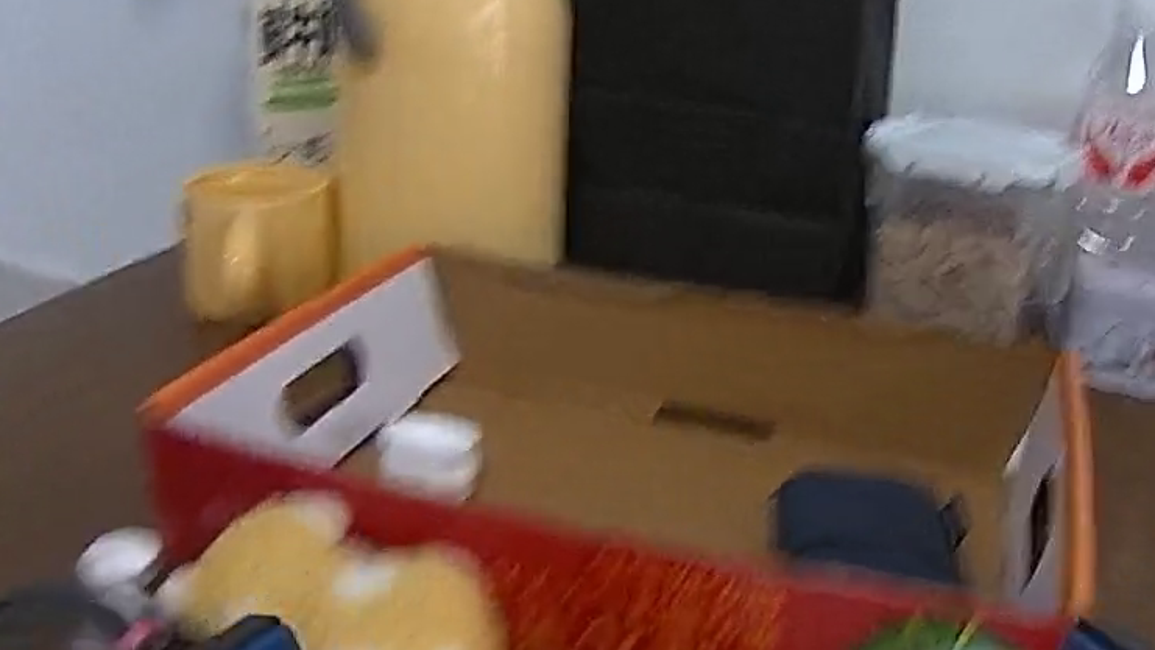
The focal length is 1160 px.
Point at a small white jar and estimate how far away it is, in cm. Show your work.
Location: (434, 451)
Endpoints: (375, 442), (482, 464)
Span in the image = sqrt((482 - 375)^2 + (464 - 442)^2) = 109 px
Physical span: about 4.6 cm
Distance from the camera = focal length * physical span / span in the image = 1160 * 4.6 / 109 = 49.0 cm
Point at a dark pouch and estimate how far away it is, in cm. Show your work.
Location: (862, 521)
Endpoints: (770, 513), (962, 537)
Span in the image = sqrt((962 - 770)^2 + (537 - 513)^2) = 193 px
Physical span: about 7.6 cm
Distance from the camera = focal length * physical span / span in the image = 1160 * 7.6 / 193 = 45.7 cm
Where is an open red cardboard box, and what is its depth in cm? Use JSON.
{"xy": [649, 599], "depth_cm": 35.0}
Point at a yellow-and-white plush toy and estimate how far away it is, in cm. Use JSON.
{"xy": [357, 599], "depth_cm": 32.7}
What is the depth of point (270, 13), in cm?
72.2
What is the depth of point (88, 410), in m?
0.544
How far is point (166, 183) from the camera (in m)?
1.041
